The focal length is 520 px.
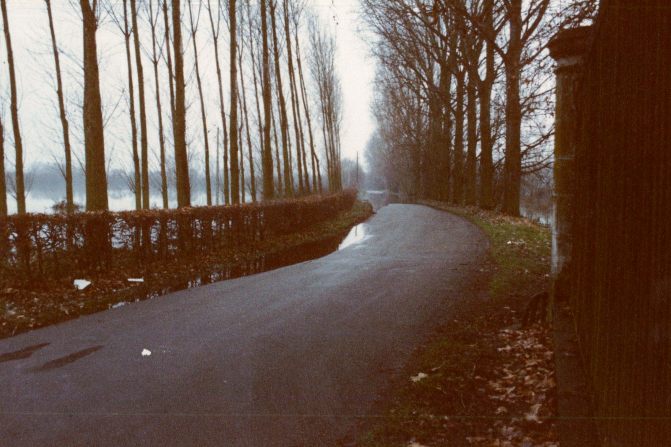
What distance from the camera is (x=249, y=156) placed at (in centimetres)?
3214

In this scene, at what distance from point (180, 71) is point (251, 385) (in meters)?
12.8

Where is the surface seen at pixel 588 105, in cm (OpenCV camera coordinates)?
(207, -97, 436)

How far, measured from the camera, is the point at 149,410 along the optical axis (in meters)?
4.02

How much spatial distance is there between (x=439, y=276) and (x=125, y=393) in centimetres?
657

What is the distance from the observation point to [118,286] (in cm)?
926

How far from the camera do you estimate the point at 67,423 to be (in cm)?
379

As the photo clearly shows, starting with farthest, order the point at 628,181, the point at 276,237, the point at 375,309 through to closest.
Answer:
the point at 276,237
the point at 375,309
the point at 628,181

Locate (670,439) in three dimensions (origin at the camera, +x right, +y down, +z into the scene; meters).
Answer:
(1.09, 0.70, 1.77)

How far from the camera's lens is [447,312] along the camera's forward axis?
7.16 metres

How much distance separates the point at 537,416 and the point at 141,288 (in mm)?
7406

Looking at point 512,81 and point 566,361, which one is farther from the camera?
point 512,81

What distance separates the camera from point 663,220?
1875 mm

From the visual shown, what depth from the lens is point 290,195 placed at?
28.0 m

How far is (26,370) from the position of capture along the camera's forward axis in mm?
4986

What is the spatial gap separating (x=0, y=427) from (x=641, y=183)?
4.32m

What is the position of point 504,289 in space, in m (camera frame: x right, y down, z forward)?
(2.64, 1.03, 8.33)

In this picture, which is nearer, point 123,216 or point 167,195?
point 123,216

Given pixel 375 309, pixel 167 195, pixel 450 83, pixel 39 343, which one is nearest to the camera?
pixel 39 343

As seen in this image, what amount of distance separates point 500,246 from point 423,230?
5.70 m

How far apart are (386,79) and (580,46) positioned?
32.0m

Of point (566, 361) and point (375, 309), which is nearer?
point (566, 361)

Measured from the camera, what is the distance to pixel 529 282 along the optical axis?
349 inches
